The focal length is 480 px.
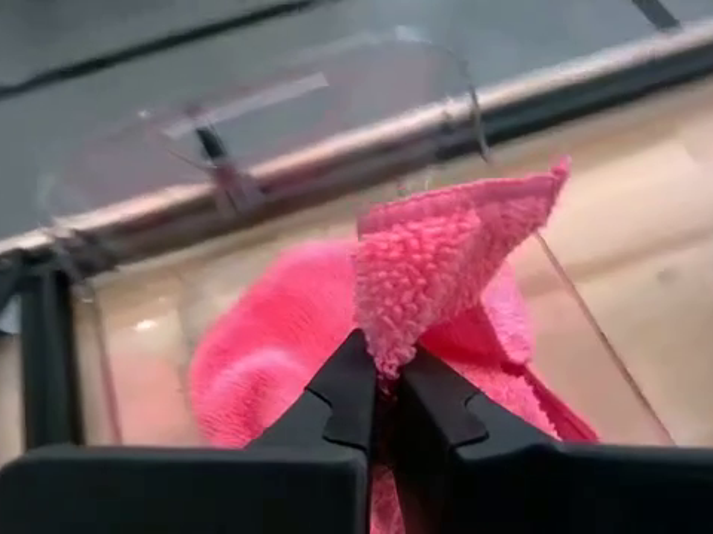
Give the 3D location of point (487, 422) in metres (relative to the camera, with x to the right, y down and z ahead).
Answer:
(0.018, 0.021, 0.066)

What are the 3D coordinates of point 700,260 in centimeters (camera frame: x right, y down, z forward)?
(18.6, -0.4, 26.6)

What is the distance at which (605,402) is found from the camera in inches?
9.36

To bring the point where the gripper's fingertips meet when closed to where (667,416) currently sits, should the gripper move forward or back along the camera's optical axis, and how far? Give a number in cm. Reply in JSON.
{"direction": "forward", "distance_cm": 12.3}

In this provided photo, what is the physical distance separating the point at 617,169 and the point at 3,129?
178.8cm

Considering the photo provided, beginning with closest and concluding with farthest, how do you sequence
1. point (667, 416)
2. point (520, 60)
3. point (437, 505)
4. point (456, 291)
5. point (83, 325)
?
point (437, 505)
point (456, 291)
point (667, 416)
point (83, 325)
point (520, 60)

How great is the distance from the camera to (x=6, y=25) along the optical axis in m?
1.684

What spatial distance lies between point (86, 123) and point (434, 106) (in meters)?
1.508

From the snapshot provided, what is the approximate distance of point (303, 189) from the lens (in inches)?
11.12

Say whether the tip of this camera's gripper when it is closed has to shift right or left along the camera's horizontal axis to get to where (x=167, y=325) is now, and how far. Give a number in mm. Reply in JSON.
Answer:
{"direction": "left", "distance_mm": 112}

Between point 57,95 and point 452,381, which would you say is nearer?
point 452,381

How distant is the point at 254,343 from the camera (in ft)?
0.685

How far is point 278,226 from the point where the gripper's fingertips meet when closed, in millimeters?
189

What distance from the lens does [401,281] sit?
0.093 meters

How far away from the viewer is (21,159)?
1425 mm

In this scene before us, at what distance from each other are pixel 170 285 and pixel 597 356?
0.770 feet

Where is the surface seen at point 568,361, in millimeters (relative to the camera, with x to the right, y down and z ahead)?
(107, 48, 247)

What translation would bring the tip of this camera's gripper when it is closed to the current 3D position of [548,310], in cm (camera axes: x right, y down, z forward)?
(9.6, 0.3, 14.9)

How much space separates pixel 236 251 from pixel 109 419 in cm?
11.2

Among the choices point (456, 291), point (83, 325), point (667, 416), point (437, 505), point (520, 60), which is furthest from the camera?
point (520, 60)

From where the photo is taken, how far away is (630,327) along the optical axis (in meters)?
0.253

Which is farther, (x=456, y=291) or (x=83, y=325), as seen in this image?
(x=83, y=325)

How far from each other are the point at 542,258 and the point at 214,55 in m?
1.576

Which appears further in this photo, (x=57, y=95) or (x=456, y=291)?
(x=57, y=95)

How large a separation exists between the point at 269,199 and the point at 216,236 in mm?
39

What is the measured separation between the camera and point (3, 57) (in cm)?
161.8

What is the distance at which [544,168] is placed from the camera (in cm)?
29.5
